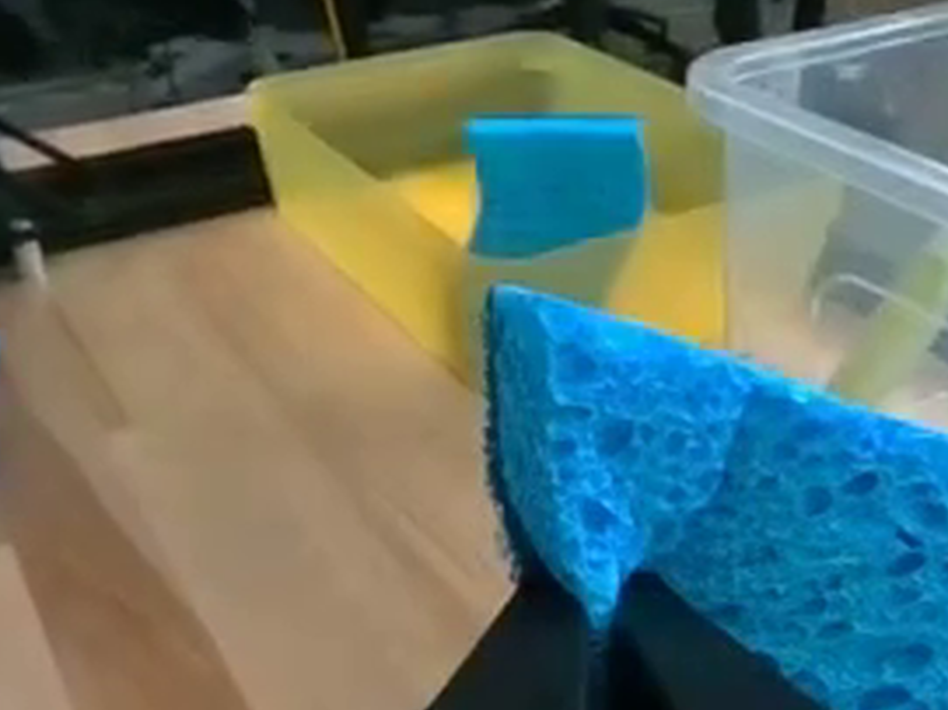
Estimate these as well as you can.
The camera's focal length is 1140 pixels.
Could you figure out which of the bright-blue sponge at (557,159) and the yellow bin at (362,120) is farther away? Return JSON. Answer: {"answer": "yellow bin"}
